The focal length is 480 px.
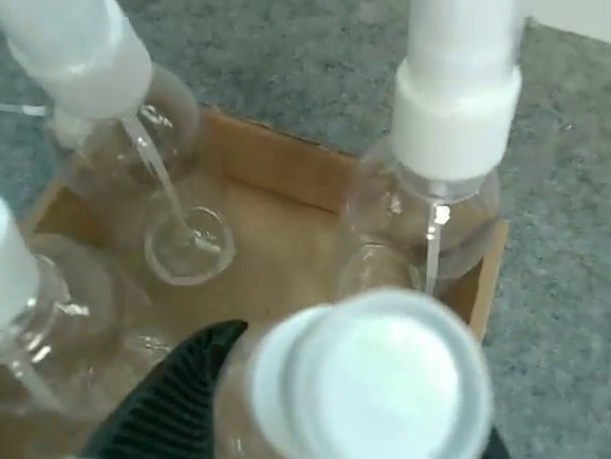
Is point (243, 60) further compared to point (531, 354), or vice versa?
point (243, 60)

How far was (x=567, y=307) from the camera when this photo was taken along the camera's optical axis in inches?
7.72

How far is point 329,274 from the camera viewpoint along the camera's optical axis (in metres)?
0.200

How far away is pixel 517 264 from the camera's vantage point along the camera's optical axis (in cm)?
20.4

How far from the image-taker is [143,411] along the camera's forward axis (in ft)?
0.285

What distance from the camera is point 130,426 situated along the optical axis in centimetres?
8.3

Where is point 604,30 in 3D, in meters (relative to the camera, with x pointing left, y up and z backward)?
(-0.161, 0.107, -0.252)

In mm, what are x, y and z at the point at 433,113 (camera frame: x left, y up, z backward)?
(-23, 21, -86)

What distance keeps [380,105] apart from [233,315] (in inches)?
4.88

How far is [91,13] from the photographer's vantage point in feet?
0.287

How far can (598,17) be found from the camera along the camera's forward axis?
0.248 meters

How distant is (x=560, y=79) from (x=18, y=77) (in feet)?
0.896

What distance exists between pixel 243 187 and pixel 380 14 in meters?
0.127

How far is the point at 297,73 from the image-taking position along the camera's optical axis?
0.243 meters

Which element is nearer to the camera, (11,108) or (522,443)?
(522,443)

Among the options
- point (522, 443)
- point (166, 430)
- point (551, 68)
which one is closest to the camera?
point (166, 430)

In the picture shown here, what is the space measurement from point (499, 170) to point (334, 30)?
0.372 feet

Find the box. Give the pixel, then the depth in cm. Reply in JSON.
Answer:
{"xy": [279, 158], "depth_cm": 18.9}
